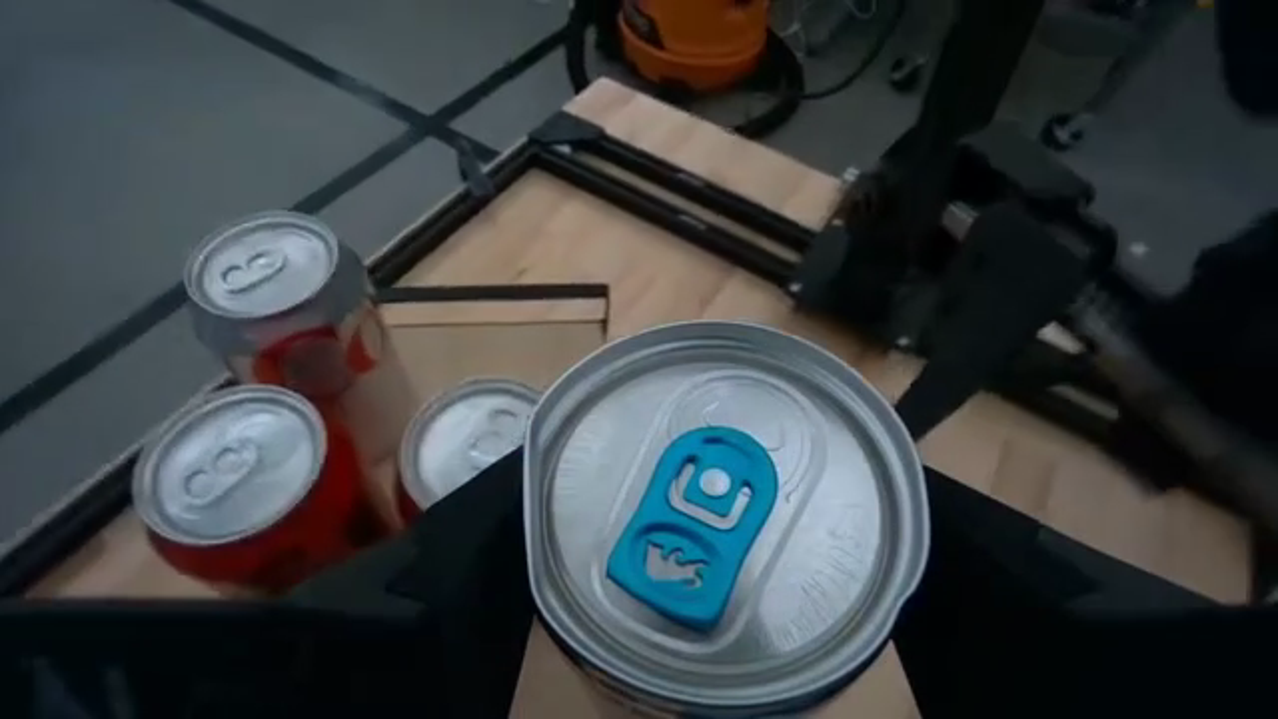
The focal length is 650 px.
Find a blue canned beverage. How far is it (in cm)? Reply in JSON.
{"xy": [725, 496], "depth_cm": 8.0}
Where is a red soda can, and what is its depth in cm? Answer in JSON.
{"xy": [464, 432], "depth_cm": 21.0}
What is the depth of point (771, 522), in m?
0.080
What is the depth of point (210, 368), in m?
1.459
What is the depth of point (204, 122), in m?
1.925
